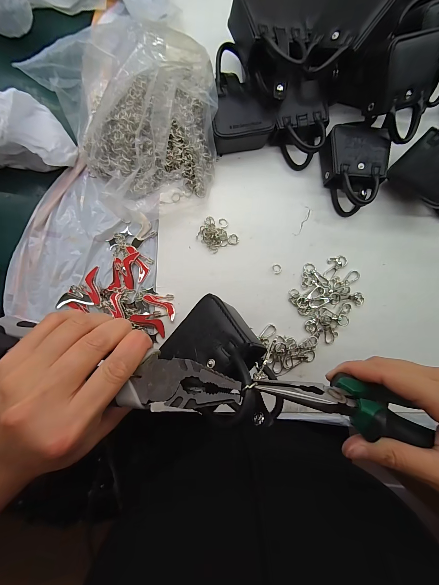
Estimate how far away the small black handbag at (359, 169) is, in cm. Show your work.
Endpoints: (348, 123), (348, 217)
True size ≈ 11.8 cm
Apparent size = 217 - 123 = 94 px
Focal length ≈ 240 px
Depth = focal length × true size / apparent size = 240 × 11.8 / 94 = 30.1 cm
